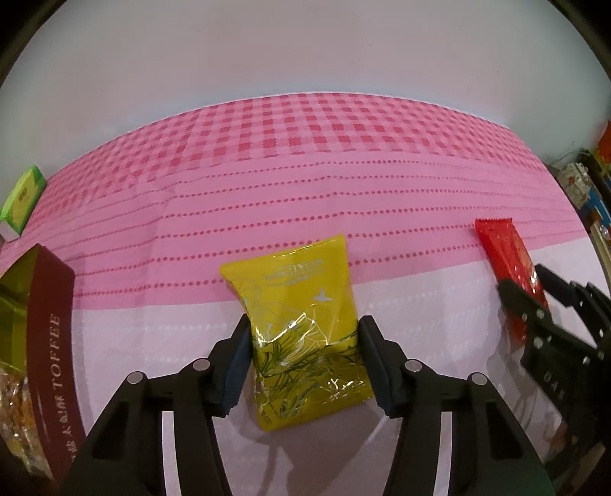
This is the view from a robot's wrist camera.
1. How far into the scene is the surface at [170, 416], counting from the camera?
about 0.097 m
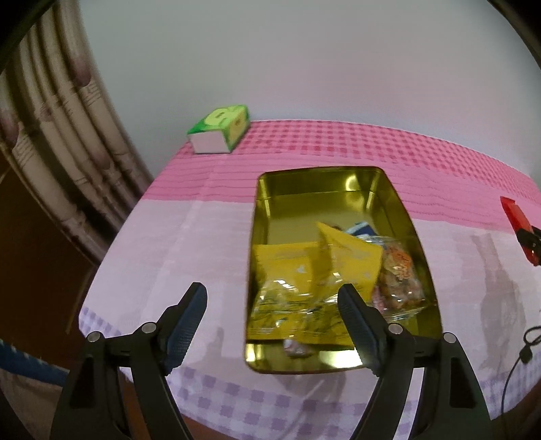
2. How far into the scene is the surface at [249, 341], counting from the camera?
about 0.152 m
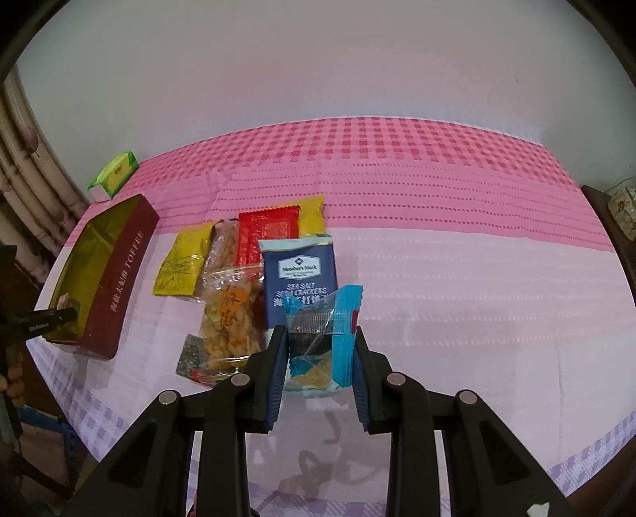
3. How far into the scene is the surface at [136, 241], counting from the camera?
about 0.264 m
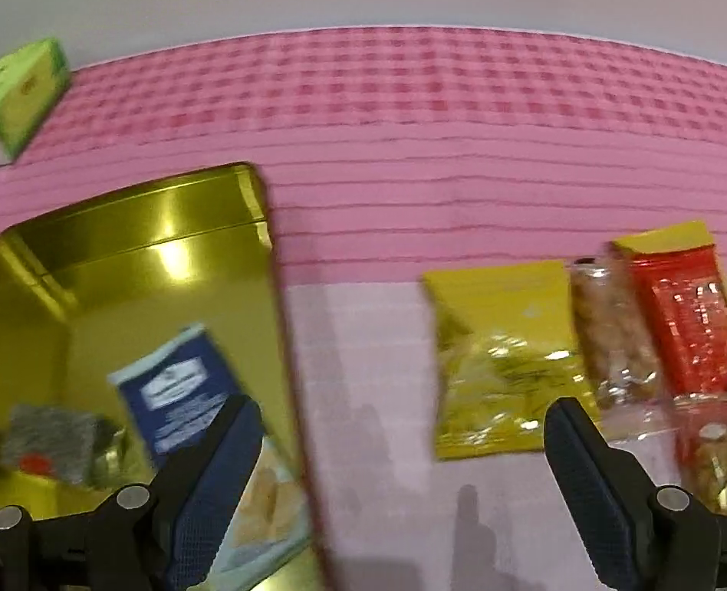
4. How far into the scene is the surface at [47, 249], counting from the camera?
about 0.242 m
